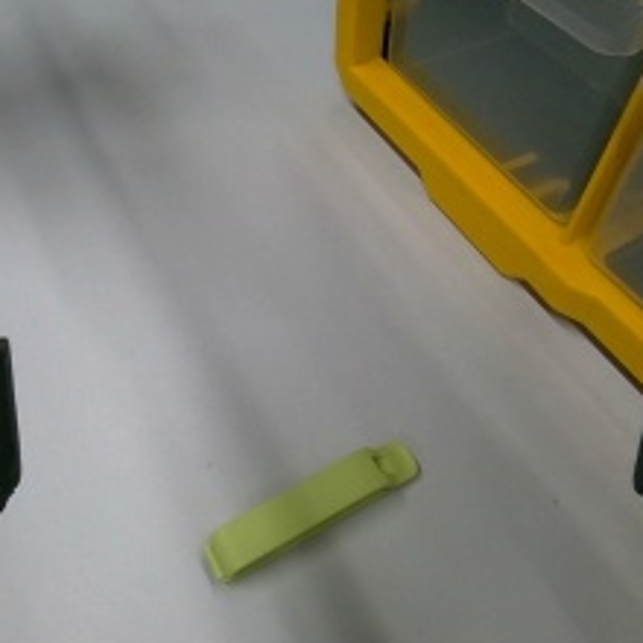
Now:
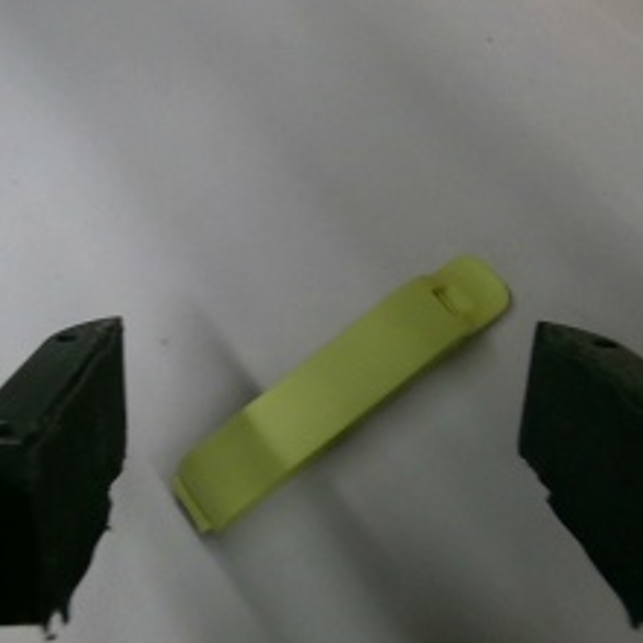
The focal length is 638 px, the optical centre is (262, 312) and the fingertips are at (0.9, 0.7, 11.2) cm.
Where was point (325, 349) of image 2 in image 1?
[306, 480]
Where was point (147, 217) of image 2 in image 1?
[212, 389]
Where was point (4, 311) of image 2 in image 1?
[113, 431]
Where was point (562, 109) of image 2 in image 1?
[465, 366]
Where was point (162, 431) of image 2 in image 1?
[199, 518]
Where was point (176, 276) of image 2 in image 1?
[224, 426]
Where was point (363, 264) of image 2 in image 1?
[335, 437]
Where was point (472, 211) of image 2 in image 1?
[403, 416]
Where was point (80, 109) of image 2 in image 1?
[181, 315]
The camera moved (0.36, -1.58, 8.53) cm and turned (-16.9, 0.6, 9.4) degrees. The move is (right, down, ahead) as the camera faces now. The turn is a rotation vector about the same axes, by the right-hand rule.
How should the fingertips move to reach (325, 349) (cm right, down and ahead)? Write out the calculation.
Match in image 1: (306, 480)
Lens distortion: small
Without the rotation = (306, 480) rotated by (16.9, -0.6, -9.4) degrees = (309, 280)
Parallax in y = 280 - 349 = -69 px
Pixels from centre = 280 - 312 = -32 px
Depth = (focal length * move down - pixels from centre * move ahead) / parallax = (638 * (-1.58) - (-32) * 8.53) / (-69) = (-1008.04 - (-272.96)) / (-69) = -735.08 / (-69) = 10.7 cm
Right of the camera = (x - centre x) * depth / focal length = (325 - 262) * 10.7 / 638 = 1.1 cm
Down from the camera = (y - centre y) * depth / focal length = (349 - 312) * 10.7 / 638 = 0.6 cm
Offset = (right, down, depth) - fingertips = (1.1, 0.6, 10.7) - (0.9, 0.7, 11.2) = (0.2, -0.1, -0.5) cm
Between the fingers? yes
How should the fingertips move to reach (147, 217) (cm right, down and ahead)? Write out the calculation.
Match in image 1: (212, 389)
Lens distortion: small
Without the rotation = (212, 389) rotated by (16.9, -0.6, -9.4) degrees = (203, 208)
Parallax in x = 203 - 147 = 56 px
Pixels from centre = 203 - 262 = -59 px
Depth = (focal length * move right - pixels from centre * move ahead) / parallax = (638 * 0.36 - (-59) * 8.53) / 56 = (229.68 - (-503.27)) / 56 = 732.95 / 56 = 13.1 cm
Right of the camera = (x - centre x) * depth / focal length = (147 - 262) * 13.1 / 638 = -2.4 cm
Down from the camera = (y - centre y) * depth / focal length = (217 - 312) * 13.1 / 638 = -2.0 cm
Offset = (right, down, depth) - fingertips = (-2.4, -2.0, 13.1) - (0.9, 0.7, 11.2) = (-3.3, -2.7, 1.9) cm
Between the fingers? no
